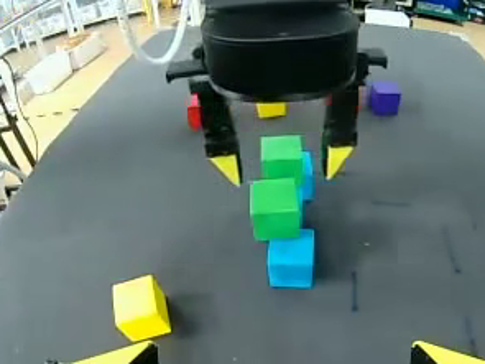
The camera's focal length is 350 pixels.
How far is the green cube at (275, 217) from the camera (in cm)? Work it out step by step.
Actual span ≈ 3.7 cm
Endpoints: (273, 180), (277, 238)
Span in pixels = √((277 - 273)² + (238 - 180)²) = 58 px
Depth = focal length · actual span / span in pixels = 350 · 3.7 / 58 = 22.3 cm
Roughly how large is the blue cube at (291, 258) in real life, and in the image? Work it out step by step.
Actual span ≈ 3.4 cm
Endpoints: (291, 239), (291, 287)
Span in pixels = 287 - 239 = 48 px
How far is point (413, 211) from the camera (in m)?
0.291
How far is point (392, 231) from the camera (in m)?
0.276
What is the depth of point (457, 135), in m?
0.368
